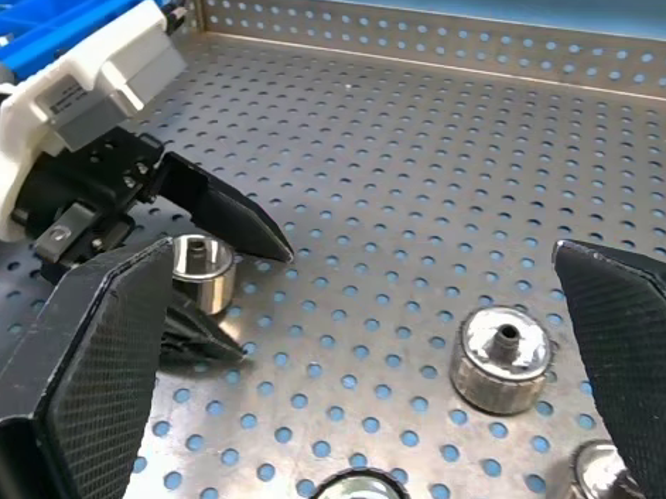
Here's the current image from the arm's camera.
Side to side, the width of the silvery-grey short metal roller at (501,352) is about 3.2 centimetres.
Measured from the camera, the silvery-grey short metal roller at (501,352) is 20.3 centimetres away.
